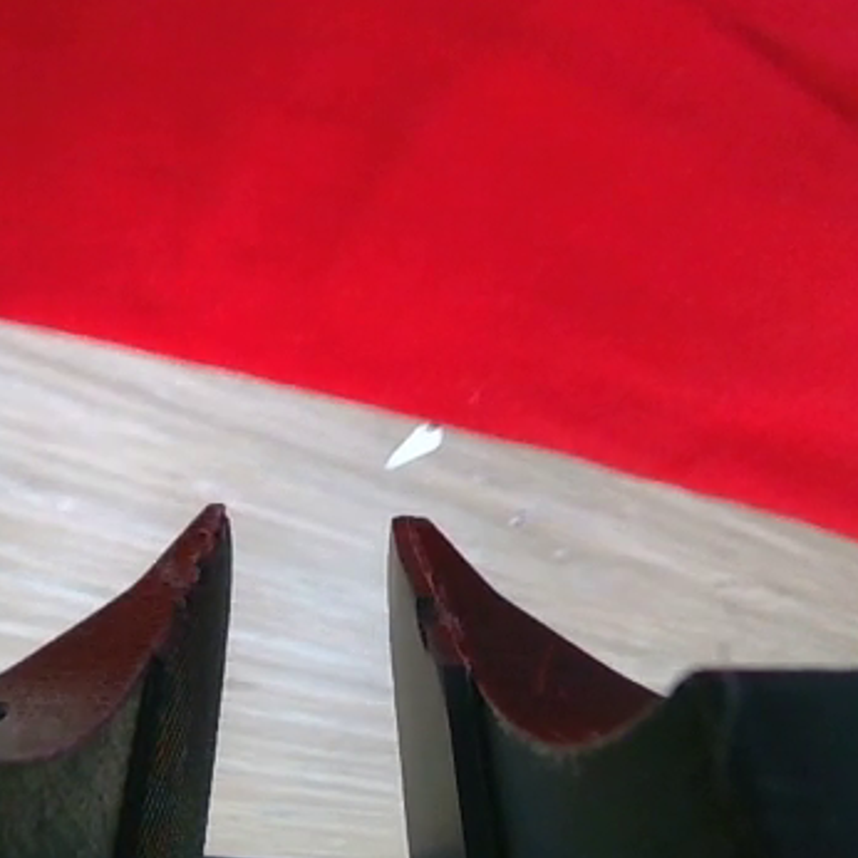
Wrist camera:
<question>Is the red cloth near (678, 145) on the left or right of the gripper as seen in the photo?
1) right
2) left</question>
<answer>1)</answer>
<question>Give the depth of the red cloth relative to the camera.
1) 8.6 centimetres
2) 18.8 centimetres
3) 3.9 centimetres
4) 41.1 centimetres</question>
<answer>2)</answer>
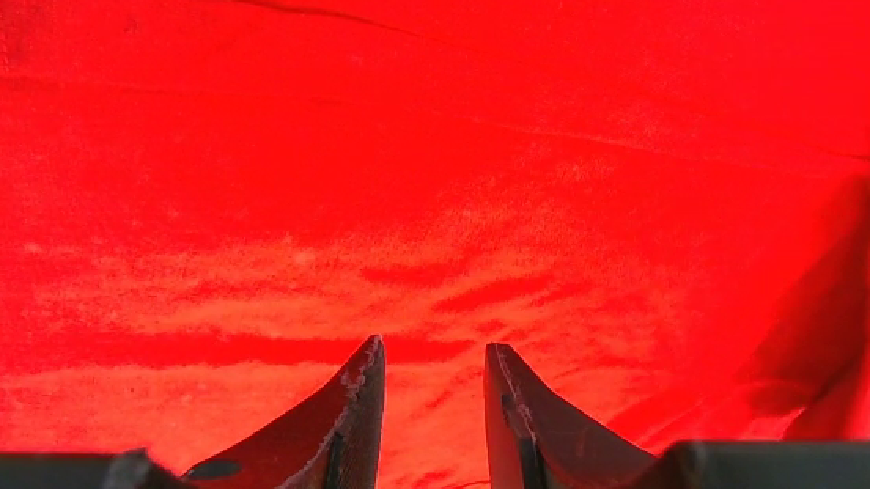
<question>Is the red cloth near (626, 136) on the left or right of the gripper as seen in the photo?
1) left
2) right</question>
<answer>2)</answer>
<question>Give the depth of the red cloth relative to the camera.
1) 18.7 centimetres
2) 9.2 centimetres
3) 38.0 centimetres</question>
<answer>1)</answer>
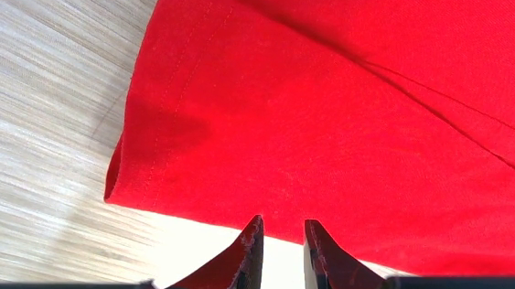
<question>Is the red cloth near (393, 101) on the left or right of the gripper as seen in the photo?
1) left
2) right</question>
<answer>2)</answer>
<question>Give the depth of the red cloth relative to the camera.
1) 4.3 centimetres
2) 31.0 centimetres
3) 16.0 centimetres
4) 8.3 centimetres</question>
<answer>3)</answer>
